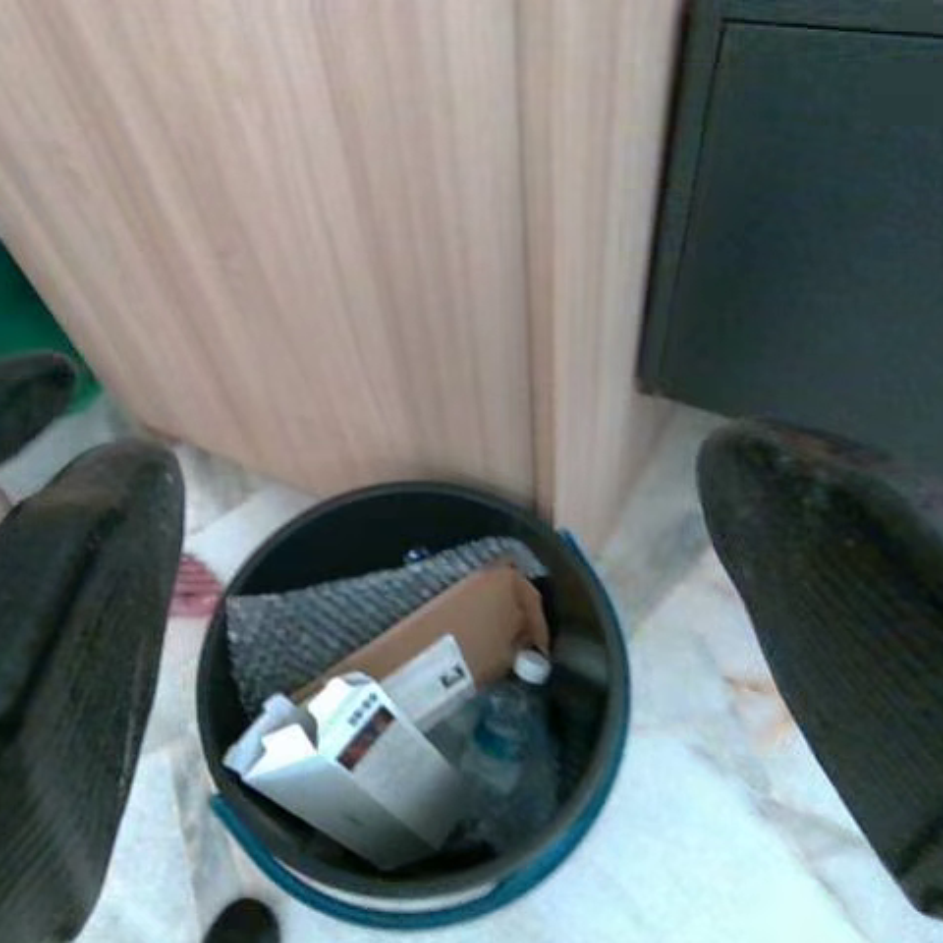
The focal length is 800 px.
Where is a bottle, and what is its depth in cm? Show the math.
Location: (509, 757)
Edges: (463, 753), (553, 747)
Size in the image = √((553 - 463)² + (753 - 747)²) = 90 px
Real size ≈ 7.1 cm
Distance from the camera = focal length × real size / size in the image = 800 × 7.1 / 90 = 63.1 cm
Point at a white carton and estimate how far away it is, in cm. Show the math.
Location: (348, 765)
Edges: (315, 826), (397, 708)
Size in the image = √((397 - 315)² + (826 - 708)²) = 144 px
Real size ≈ 9.4 cm
Distance from the camera = focal length × real size / size in the image = 800 × 9.4 / 144 = 52.2 cm
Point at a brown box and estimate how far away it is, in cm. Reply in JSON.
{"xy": [492, 610], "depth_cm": 61.1}
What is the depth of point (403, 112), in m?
0.382
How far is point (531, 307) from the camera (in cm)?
44.3
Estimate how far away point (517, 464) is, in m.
0.580
